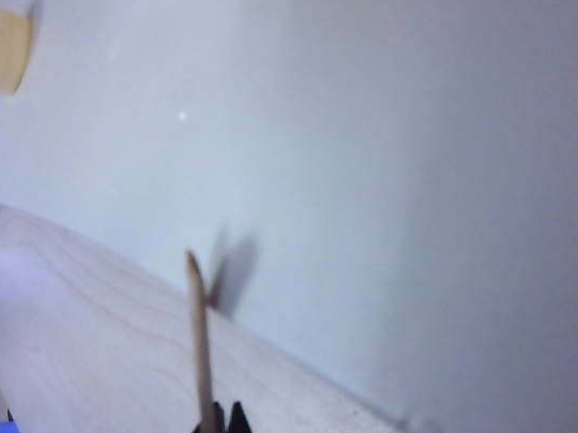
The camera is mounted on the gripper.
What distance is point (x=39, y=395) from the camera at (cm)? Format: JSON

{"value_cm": 28.8}

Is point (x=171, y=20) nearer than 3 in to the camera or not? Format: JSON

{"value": false}

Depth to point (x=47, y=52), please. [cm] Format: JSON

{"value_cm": 17.0}

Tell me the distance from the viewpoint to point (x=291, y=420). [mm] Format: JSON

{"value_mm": 135}

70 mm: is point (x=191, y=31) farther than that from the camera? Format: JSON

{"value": true}

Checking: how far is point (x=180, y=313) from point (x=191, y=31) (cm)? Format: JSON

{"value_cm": 12.1}

